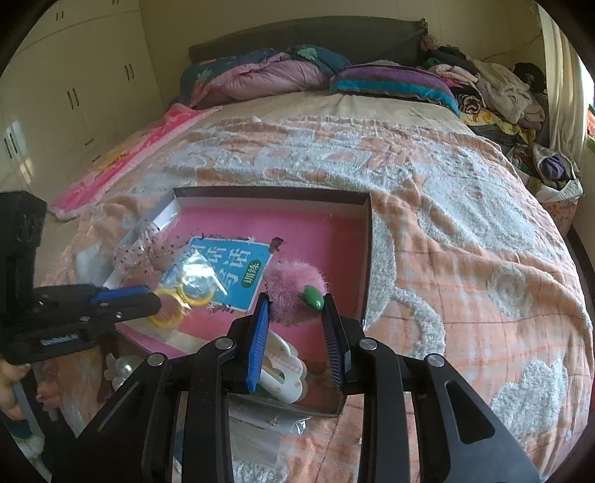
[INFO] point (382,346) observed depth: 74 mm
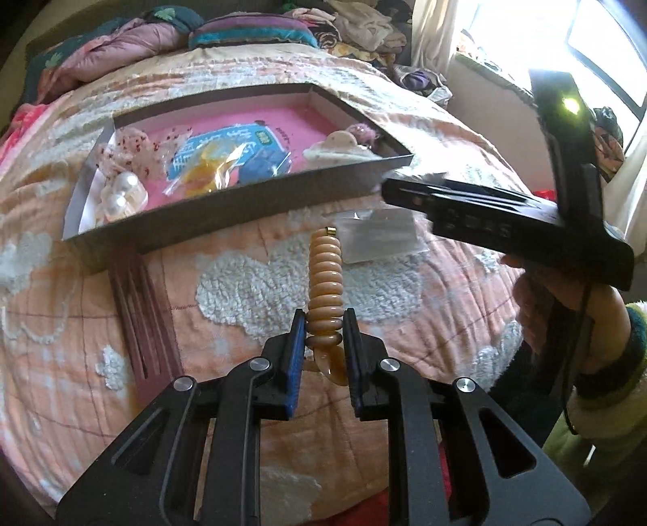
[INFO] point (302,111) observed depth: 310 mm
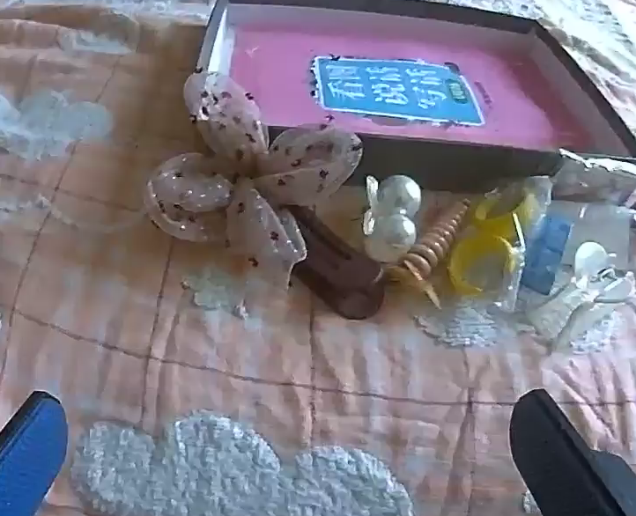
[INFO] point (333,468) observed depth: 224 mm
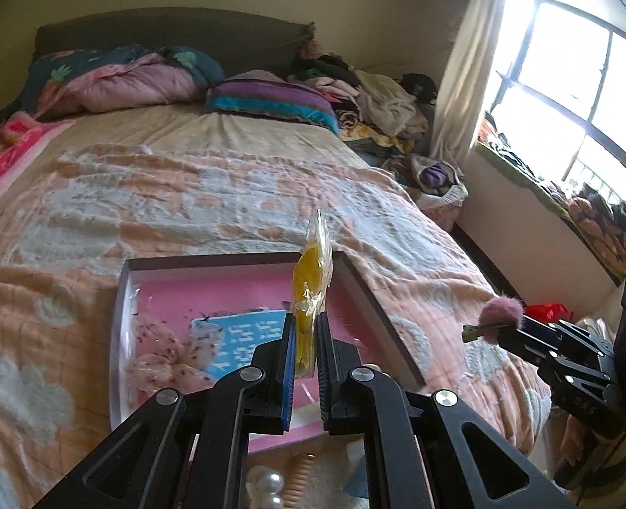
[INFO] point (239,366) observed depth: 248 mm
